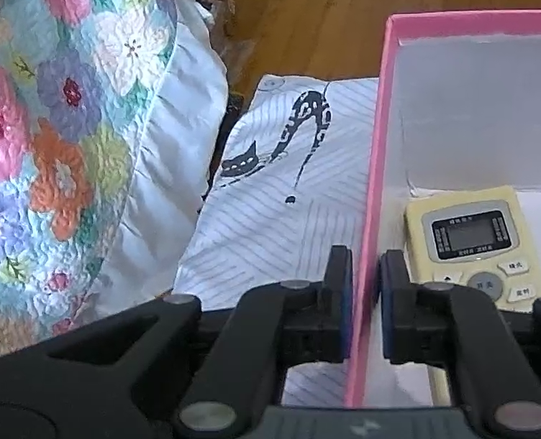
### What is the direct line distance between point 23,295 and point 113,276, in m?
About 0.203 meters

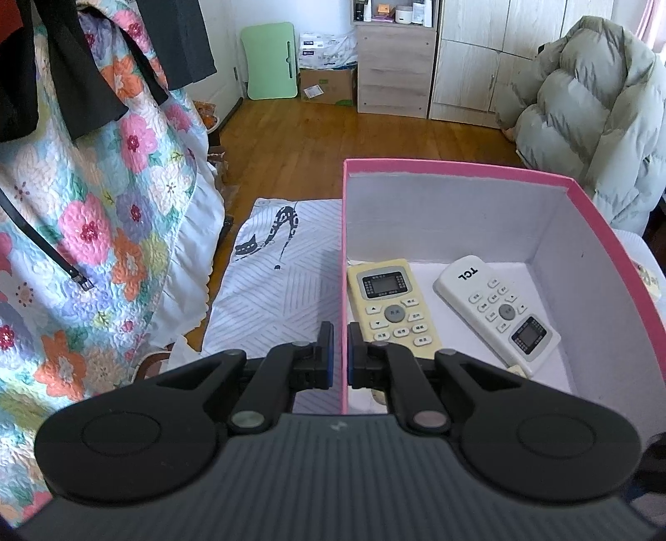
### What is the direct line distance between point 591,353 and point 583,238, in m?
About 0.094 meters

